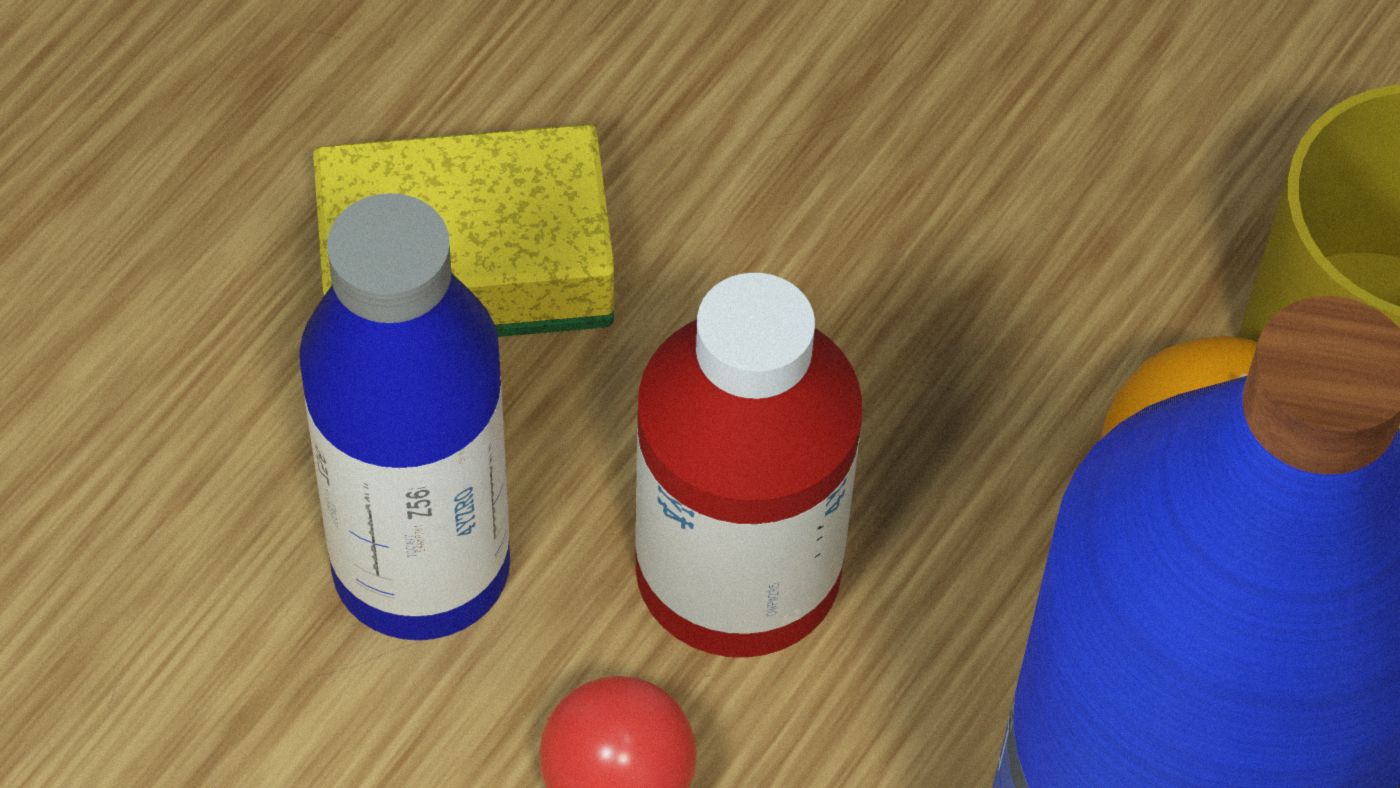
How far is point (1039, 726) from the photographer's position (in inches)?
27.83

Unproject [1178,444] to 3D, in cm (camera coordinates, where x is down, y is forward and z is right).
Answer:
(1.0, 64.3, 9.5)

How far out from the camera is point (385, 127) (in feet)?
3.324

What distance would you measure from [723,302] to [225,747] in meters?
0.198

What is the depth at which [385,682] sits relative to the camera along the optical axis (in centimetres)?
91.1

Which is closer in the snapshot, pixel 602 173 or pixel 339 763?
pixel 339 763

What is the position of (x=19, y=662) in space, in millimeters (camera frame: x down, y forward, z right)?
(76, 912, -192)

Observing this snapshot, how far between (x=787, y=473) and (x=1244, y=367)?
145 mm

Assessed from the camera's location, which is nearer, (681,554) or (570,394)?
(681,554)

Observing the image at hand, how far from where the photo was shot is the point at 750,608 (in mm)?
893

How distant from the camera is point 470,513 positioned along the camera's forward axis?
2.853 ft

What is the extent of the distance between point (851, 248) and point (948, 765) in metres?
0.176

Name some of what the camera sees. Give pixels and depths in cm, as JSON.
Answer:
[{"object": "bottle", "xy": [406, 425], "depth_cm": 82.1}, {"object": "ball", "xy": [618, 738], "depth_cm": 85.7}]

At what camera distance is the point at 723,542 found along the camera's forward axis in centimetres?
86.2

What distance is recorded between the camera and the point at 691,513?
85.6 centimetres

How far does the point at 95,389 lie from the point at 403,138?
0.128 meters

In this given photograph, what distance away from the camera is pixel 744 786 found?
2.943ft
